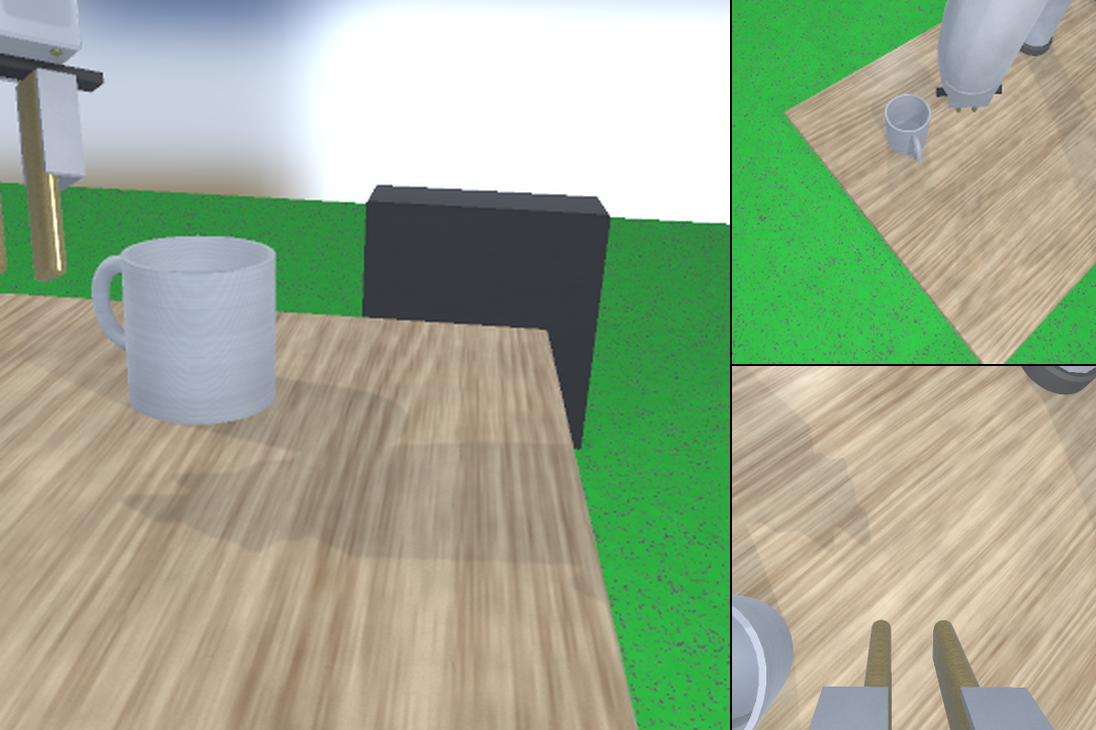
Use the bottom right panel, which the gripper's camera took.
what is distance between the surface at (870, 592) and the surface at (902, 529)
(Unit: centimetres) 5.7 cm
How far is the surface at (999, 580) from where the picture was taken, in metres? 0.246 m
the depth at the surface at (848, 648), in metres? 0.203 m
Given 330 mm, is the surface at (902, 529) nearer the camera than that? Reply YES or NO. YES
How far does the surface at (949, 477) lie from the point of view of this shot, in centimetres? 25.4 cm
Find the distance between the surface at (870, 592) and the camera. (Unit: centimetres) 21.5 cm
